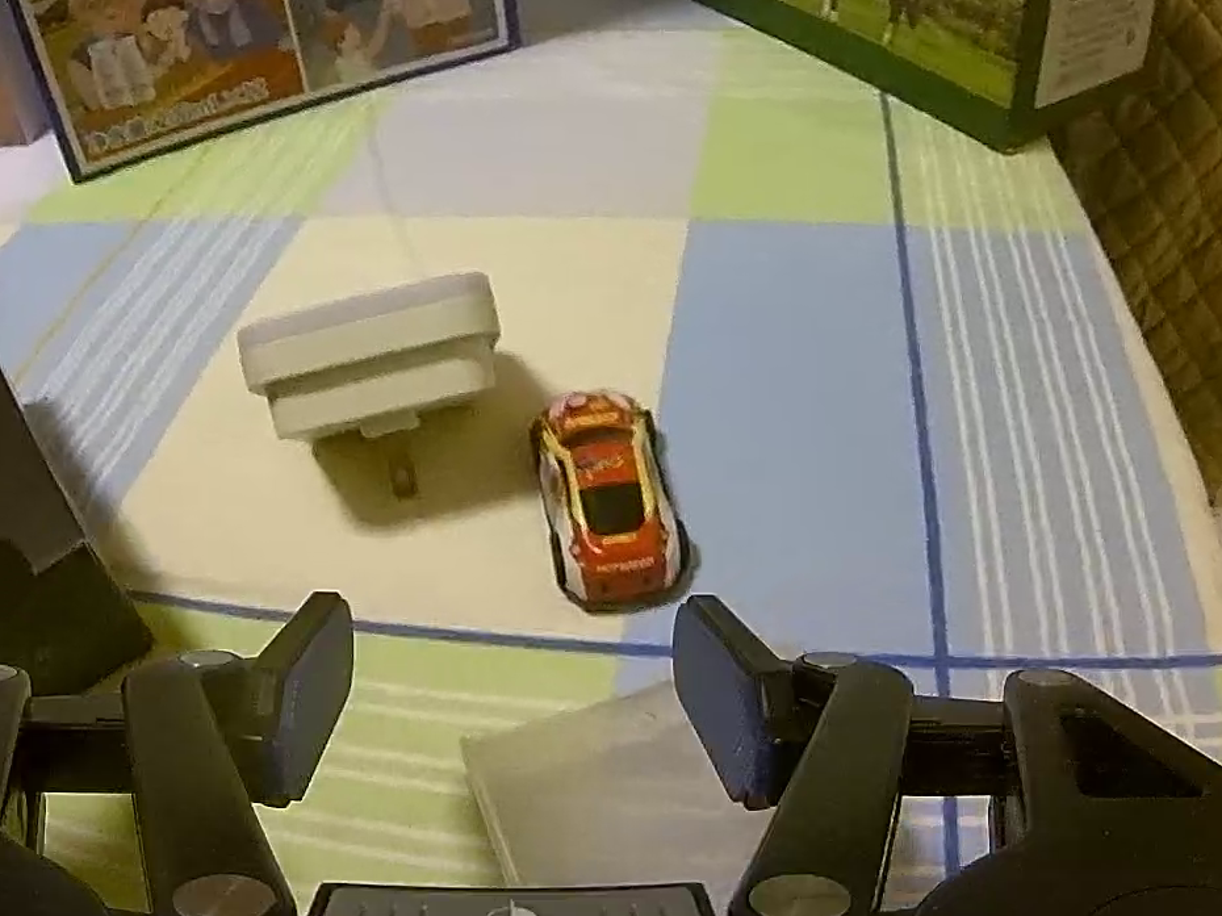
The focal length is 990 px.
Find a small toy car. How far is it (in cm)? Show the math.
Position in the image: (618, 548)
Endpoints: (544, 509), (665, 487)
Size in pixels = √((665 − 544)² + (509 − 487)²) = 123 px
Actual size ≈ 2.9 cm
Depth = focal length × actual size ÷ size in pixels = 990 × 2.9 ÷ 123 = 23.3 cm
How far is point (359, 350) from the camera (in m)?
0.227
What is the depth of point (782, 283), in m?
0.310
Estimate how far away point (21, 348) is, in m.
0.335
